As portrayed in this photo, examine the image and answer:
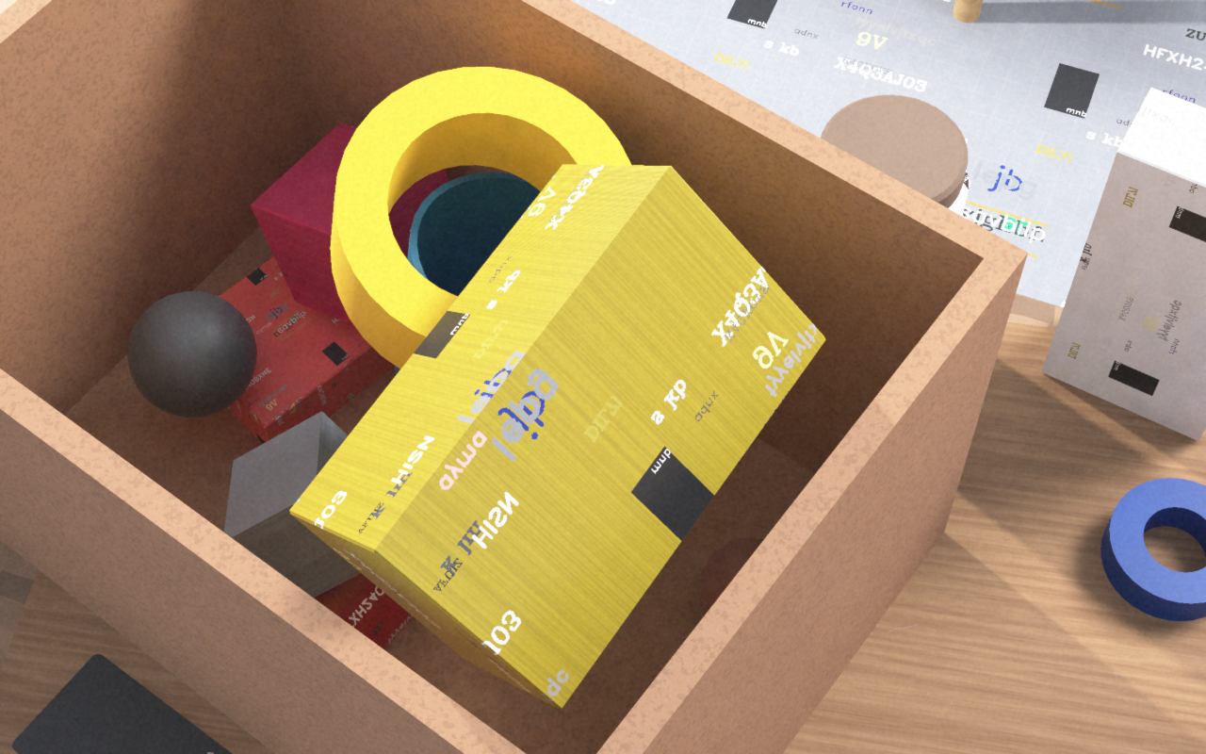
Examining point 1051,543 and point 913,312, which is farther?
point 1051,543

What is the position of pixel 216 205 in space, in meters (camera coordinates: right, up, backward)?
(-0.188, 0.083, -0.882)

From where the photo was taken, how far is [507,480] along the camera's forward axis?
57.4 centimetres

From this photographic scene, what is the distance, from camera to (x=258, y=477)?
728mm

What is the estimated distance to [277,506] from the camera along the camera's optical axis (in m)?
0.707

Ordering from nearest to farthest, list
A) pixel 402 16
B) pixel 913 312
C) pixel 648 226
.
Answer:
pixel 648 226 < pixel 913 312 < pixel 402 16

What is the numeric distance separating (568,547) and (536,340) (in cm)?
6.9

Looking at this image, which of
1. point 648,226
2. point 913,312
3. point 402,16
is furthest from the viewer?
point 402,16

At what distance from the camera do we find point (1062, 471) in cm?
84.1

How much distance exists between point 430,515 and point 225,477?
0.312m

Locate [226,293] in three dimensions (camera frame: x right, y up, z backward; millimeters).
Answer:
(-179, 40, -866)

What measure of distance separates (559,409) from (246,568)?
0.370 feet

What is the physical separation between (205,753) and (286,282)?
0.219 m

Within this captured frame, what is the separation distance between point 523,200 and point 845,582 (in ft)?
0.701

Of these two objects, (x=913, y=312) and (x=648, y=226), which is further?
(x=913, y=312)

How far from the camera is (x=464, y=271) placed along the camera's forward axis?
792 mm

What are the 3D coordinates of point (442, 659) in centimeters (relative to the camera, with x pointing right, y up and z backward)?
(-7.1, -12.4, -79.8)

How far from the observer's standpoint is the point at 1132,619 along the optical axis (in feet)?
2.632

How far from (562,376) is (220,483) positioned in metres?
0.317

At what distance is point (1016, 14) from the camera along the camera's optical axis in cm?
192.3

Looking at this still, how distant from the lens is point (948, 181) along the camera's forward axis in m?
0.747

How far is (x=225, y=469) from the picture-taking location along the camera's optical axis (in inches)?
33.48
